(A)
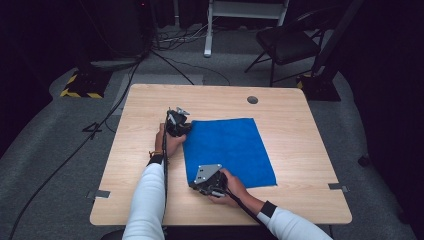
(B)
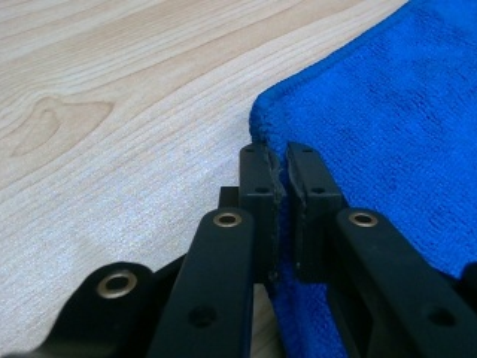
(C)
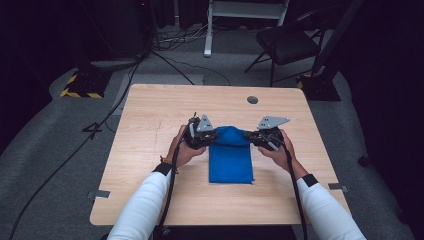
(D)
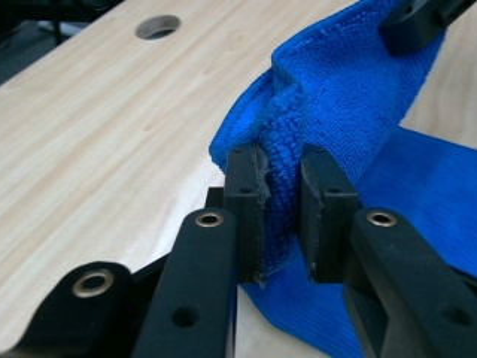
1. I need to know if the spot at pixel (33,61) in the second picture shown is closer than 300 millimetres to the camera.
yes
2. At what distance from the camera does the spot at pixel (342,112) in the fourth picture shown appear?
120 millimetres
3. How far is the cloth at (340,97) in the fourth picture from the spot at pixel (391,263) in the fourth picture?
83 millimetres
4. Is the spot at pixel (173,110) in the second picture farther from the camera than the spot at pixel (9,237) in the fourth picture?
no
